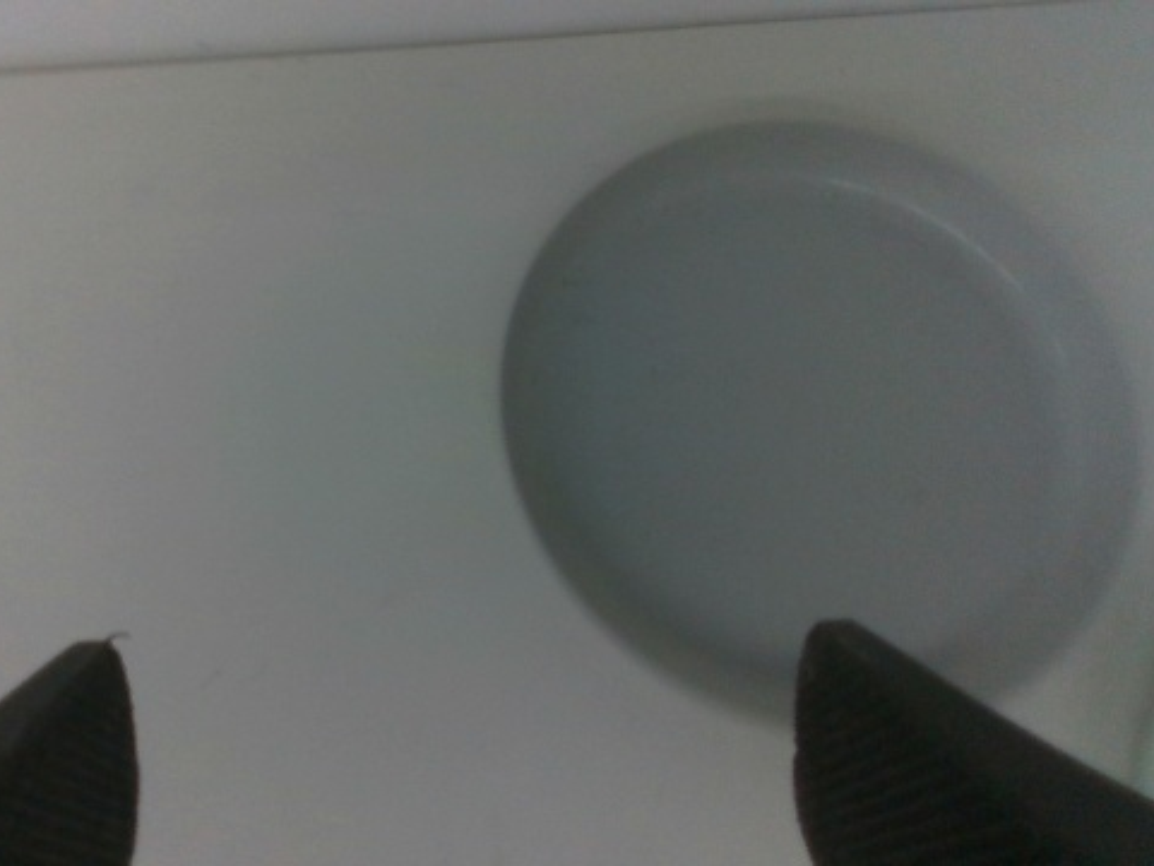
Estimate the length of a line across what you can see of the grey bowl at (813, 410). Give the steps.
True span ≈ 20.0 cm
Edges: (507, 447), (1129, 380)
Apparent span = √((1129 - 507)² + (447 - 380)²) = 626 px
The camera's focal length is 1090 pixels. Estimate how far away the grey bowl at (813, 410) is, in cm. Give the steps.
Distance from the camera = focal length · true span / apparent span = 1090 · 20.0 / 626 = 34.8 cm
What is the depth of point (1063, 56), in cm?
39.2
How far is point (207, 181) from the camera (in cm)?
37.0
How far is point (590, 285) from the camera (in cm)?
35.4
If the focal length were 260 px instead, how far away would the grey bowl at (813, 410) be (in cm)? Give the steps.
Distance from the camera = focal length · true span / apparent span = 260 · 20.0 / 626 = 8.3 cm
